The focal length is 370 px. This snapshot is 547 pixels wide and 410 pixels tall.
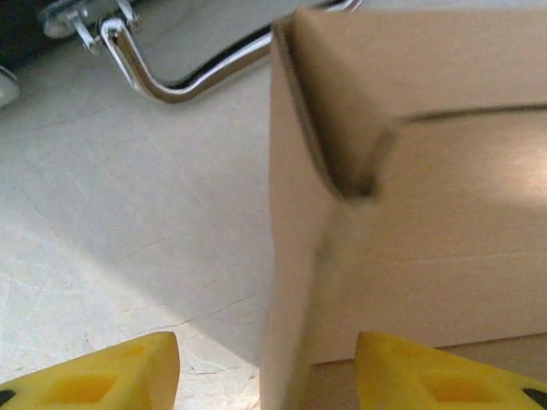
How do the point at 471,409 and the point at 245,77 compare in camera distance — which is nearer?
the point at 471,409

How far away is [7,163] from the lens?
0.139 metres

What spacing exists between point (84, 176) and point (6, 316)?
62mm

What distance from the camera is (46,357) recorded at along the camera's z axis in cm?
14.1

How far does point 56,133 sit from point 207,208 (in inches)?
2.54

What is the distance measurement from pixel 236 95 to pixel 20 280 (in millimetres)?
111

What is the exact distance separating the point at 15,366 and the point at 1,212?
60 mm

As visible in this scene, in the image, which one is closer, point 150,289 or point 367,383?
point 367,383

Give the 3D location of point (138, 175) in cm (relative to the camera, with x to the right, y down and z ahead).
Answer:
(-5.3, -1.2, 14.6)

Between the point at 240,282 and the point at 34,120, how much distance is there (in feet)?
0.334

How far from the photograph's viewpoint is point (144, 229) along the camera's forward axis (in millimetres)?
146

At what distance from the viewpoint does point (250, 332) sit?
6.00 inches

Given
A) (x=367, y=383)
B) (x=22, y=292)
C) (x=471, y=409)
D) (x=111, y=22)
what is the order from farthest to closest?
(x=22, y=292) → (x=111, y=22) → (x=367, y=383) → (x=471, y=409)

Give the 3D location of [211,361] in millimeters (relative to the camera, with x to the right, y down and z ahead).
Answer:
(-25, 64, 150)

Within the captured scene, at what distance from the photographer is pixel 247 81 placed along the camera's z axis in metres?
0.151

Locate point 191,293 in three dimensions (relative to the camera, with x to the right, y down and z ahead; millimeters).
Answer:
(-33, 36, 149)

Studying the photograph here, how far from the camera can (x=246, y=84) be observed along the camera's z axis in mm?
151

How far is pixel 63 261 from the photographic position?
0.142 meters

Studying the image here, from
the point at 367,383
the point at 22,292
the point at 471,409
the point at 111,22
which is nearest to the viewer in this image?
the point at 471,409

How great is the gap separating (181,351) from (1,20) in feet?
0.415

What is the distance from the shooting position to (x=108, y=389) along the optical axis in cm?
6.8

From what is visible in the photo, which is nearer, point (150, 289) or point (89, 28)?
point (89, 28)

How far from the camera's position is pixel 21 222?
5.49 inches
